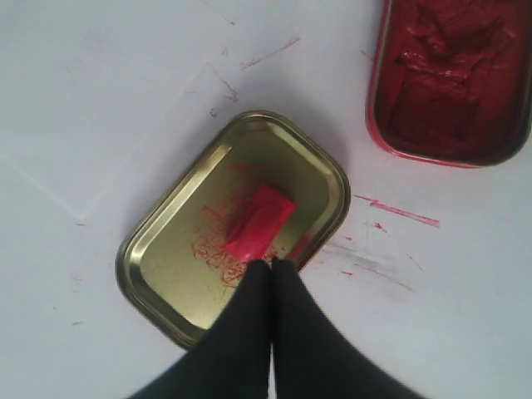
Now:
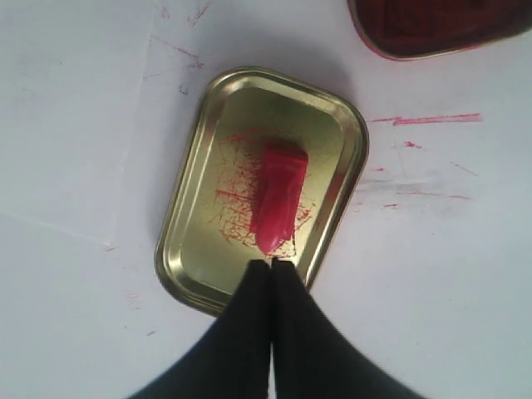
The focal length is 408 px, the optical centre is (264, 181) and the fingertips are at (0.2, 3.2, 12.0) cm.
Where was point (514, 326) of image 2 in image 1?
out of view
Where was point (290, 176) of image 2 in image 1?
[278, 211]
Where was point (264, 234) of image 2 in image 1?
[242, 249]
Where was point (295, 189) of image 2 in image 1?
[277, 225]
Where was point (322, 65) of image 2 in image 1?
[331, 136]
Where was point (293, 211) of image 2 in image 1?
[268, 243]
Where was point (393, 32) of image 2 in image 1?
[393, 131]
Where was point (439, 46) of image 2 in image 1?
[425, 153]
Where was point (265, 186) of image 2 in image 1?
[254, 210]
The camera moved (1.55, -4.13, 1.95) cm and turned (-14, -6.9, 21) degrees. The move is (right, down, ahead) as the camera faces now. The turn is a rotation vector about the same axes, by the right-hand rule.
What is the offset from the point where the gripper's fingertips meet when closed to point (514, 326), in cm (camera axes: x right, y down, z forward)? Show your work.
In image 1: out of view, so can't triangulate
Estimated depth ≈ 22.2 cm
Right of the camera = (x - centre x) × depth / focal length = (514 - 264) × 22.2 / 408 = 13.6 cm
Down from the camera = (y - centre y) × depth / focal length = (326 - 181) × 22.2 / 408 = 7.9 cm
Offset = (right, down, depth) - fingertips = (13.6, 7.9, 22.2) - (0.2, 3.2, 12.0) = (13.4, 4.7, 10.2) cm
Is that point where the fingertips would close? no
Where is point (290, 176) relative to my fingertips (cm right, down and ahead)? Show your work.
In image 1: (278, 211)
Lens distortion: small
Without the rotation = (278, 211) rotated by (14, 6.9, -21) degrees = (319, 96)
Disparity in y = 96 - 176 = -80 px
Pixels from centre = 96 - 181 = -85 px
Depth = (focal length × move down - pixels from centre × move ahead) / disparity = (408 × (-4.13) - (-85) × 1.95) / (-80) = (-1685.04 - (-165.75)) / (-80) = -1519.29 / (-80) = 19.0 cm
Right of the camera = (x - centre x) × depth / focal length = (290 - 264) × 19.0 / 408 = 1.2 cm
Down from the camera = (y - centre y) × depth / focal length = (176 - 181) × 19.0 / 408 = -0.2 cm
Offset = (right, down, depth) - fingertips = (1.2, -0.2, 19.0) - (0.2, 3.2, 12.0) = (1.0, -3.4, 7.0) cm
Is that point where the fingertips would close? no
